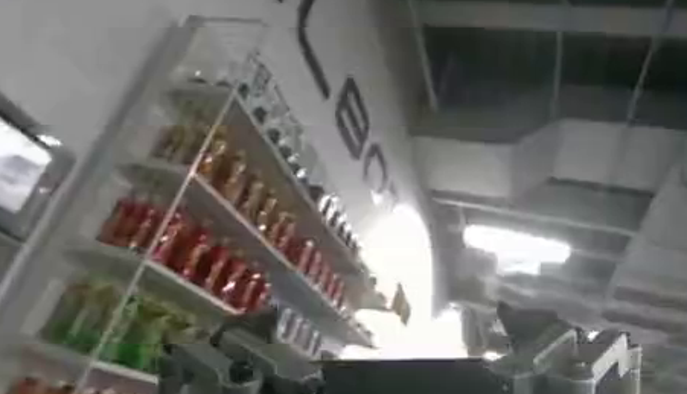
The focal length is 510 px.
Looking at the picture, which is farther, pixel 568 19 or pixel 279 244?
pixel 568 19

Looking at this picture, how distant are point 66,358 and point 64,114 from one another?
72.9cm

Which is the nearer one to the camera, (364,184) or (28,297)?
(28,297)

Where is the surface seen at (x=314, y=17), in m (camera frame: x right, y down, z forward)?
(-0.163, -1.027, 2.895)

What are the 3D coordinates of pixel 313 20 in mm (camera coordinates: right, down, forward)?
(-171, -1005, 2883)

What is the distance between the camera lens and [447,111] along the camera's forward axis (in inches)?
192.71

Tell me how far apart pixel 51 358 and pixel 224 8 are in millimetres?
1501

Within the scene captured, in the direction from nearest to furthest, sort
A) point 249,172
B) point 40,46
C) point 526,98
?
1. point 40,46
2. point 249,172
3. point 526,98

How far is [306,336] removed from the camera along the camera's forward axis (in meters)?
3.28

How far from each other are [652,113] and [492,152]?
1393 millimetres

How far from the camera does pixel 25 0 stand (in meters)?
1.43

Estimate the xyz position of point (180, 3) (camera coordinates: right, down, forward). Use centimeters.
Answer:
(-62.4, -74.2, 196.1)

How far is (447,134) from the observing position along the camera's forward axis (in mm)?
4720

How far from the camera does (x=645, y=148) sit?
439.6 cm

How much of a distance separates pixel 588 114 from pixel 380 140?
1949 mm

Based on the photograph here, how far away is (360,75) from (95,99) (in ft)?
7.22

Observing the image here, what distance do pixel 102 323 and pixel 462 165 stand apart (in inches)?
155.07

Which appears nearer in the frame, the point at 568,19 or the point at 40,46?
the point at 40,46

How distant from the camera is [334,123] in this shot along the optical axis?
3339mm

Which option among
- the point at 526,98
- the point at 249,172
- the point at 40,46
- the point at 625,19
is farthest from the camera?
the point at 526,98

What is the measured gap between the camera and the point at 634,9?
3358mm

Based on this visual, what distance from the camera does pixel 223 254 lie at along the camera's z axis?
2.09 m

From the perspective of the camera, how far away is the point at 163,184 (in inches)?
69.03
